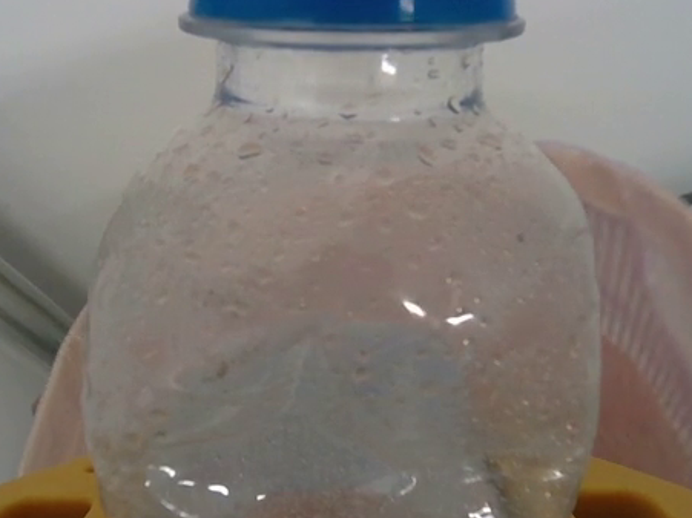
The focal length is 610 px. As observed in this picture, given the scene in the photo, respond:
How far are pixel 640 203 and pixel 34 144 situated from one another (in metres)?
0.403

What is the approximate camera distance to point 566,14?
42.0 centimetres

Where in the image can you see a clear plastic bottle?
(341, 330)

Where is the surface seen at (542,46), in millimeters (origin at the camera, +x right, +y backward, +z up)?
(141, -436, 153)

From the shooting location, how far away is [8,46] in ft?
1.221

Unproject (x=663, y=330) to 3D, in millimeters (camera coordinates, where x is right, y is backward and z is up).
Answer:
(115, -226, -26)

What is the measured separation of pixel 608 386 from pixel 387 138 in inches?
10.94

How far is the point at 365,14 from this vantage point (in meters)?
0.060

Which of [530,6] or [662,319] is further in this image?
[530,6]

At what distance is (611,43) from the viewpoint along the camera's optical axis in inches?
17.47

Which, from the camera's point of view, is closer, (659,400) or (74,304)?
(659,400)

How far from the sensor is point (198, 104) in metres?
0.429

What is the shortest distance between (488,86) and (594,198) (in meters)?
0.256

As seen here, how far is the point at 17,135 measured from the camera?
423mm

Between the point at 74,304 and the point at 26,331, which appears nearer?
the point at 26,331

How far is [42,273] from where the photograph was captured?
52.1 cm

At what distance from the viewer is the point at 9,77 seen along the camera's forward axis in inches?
15.27

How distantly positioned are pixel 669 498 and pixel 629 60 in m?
0.461
